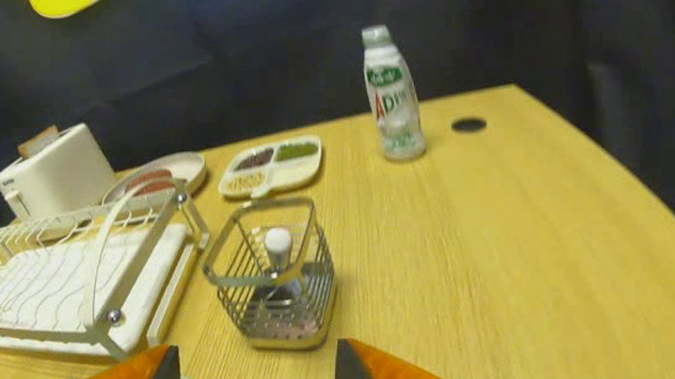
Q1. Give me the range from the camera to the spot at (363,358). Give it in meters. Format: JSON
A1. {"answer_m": 0.129}

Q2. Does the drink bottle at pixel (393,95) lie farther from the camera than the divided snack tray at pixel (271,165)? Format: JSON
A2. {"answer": false}

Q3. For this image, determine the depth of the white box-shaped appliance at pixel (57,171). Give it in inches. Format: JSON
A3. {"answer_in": 21.9}

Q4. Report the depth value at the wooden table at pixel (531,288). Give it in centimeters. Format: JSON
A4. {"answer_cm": 30.1}

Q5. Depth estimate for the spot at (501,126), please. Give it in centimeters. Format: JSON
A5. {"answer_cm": 57.7}

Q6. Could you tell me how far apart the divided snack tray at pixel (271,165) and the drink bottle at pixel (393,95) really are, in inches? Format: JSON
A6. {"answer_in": 9.0}

